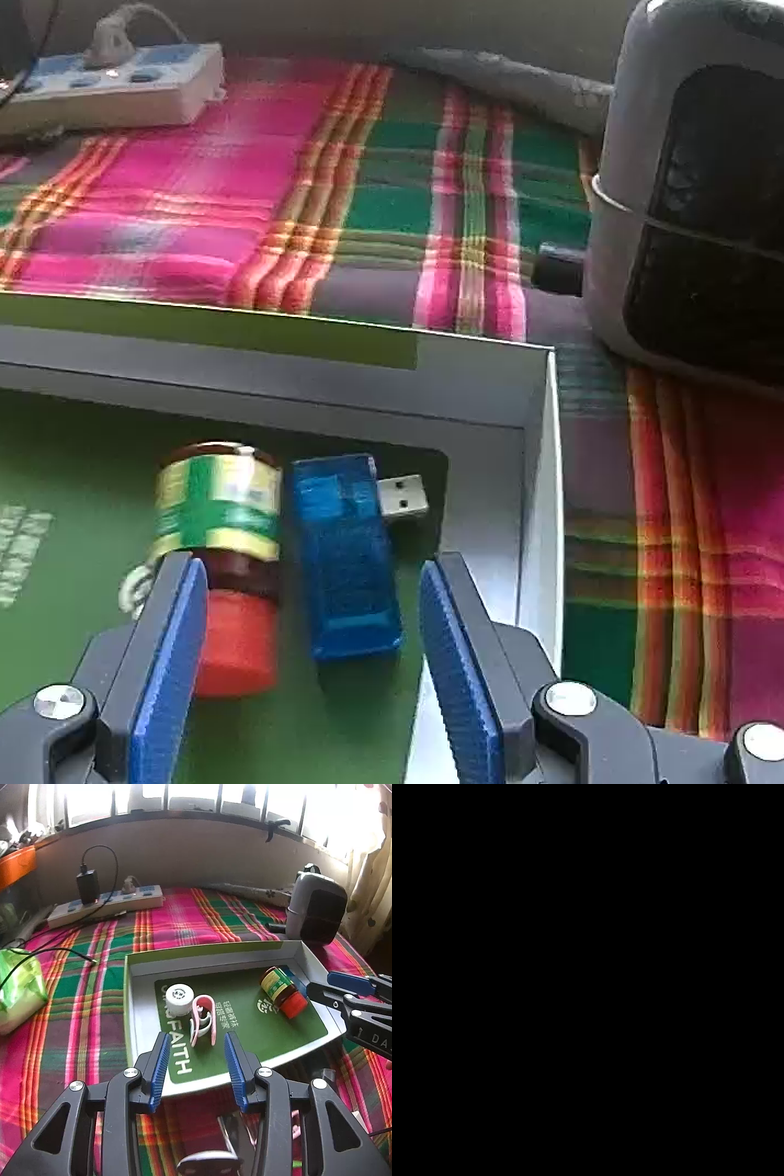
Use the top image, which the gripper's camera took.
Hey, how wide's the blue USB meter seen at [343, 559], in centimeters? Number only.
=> 2.3
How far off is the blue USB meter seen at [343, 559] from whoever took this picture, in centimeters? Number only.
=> 15.9
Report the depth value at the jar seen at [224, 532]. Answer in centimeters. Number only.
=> 14.9
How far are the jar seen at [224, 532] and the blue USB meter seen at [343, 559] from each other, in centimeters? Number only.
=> 3.0
